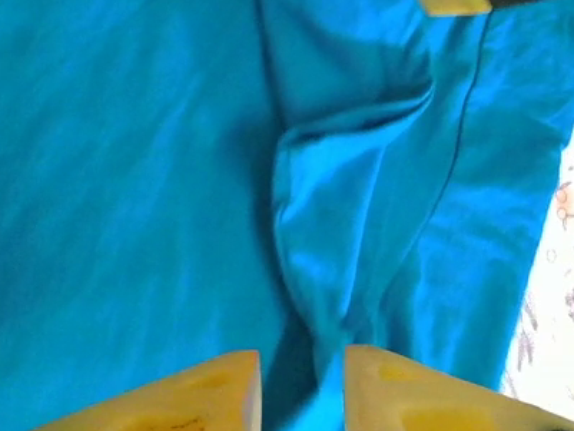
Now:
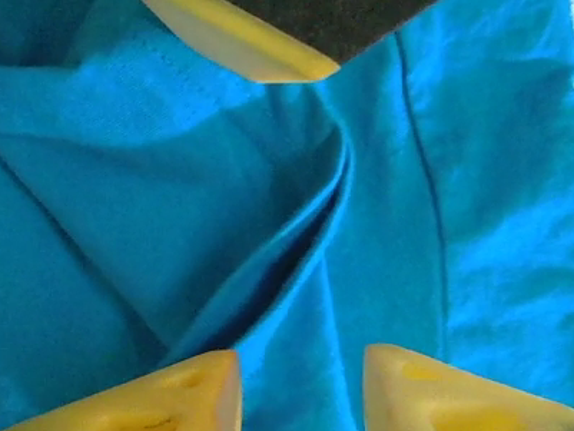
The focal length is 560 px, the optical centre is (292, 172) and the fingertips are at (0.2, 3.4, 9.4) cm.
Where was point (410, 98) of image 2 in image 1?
[467, 102]
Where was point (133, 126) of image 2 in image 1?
[337, 23]
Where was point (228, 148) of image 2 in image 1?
[370, 62]
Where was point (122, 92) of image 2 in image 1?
[346, 2]
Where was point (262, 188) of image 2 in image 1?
[374, 91]
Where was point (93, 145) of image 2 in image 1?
[312, 22]
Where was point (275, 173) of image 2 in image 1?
[385, 89]
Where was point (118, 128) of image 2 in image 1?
[330, 20]
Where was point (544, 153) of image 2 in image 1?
[525, 170]
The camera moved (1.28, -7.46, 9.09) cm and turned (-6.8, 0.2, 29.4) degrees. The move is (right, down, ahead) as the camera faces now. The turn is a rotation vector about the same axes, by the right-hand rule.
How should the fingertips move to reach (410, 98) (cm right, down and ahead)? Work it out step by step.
In image 1: (467, 102)
Lens distortion: small
With the camera's turn undone = (467, 102) rotated by (6.8, -0.2, -29.4) degrees = (395, -44)
Disparity in y = -44 − 98 = -142 px
Pixels from centre = -44 − 172 = -216 px
Depth = (focal length × move down − pixels from centre × move ahead) ÷ disparity = (560 × (-7.46) − (-216) × 9.09) ÷ (-142) = (-4177.6 − (-1963.44)) ÷ (-142) = -2214.16 ÷ (-142) = 15.6 cm
Right of the camera = (x − centre x) × depth ÷ focal length = (410 − 292) × 15.6 ÷ 560 = 3.3 cm
Down from the camera = (y − centre y) × depth ÷ focal length = (98 − 172) × 15.6 ÷ 560 = -2.1 cm
Offset = (right, down, depth) − fingertips = (3.3, -2.1, 15.6) − (0.2, 3.4, 9.4) = (3.1, -5.5, 6.2) cm
Between the fingers? no
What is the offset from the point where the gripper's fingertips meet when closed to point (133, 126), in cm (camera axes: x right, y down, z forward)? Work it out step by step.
In image 1: (337, 23)
Lens distortion: small
With the camera's turn undone = (337, 23) rotated by (6.8, -0.2, -29.4) degrees = (238, -51)
Disparity in y = -51 − 126 = -177 px
Pixels from centre = -51 − 172 = -223 px
Depth = (focal length × move down − pixels from centre × move ahead) ÷ disparity = (560 × (-7.46) − (-223) × 9.09) ÷ (-177) = (-4177.6 − (-2027.07)) ÷ (-177) = -2150.53 ÷ (-177) = 12.1 cm
Right of the camera = (x − centre x) × depth ÷ focal length = (133 − 292) × 12.1 ÷ 560 = -3.4 cm
Down from the camera = (y − centre y) × depth ÷ focal length = (126 − 172) × 12.1 ÷ 560 = -1.0 cm
Offset = (right, down, depth) − fingertips = (-3.4, -1.0, 12.1) − (0.2, 3.4, 9.4) = (-3.6, -4.4, 2.7) cm
Between the fingers? no
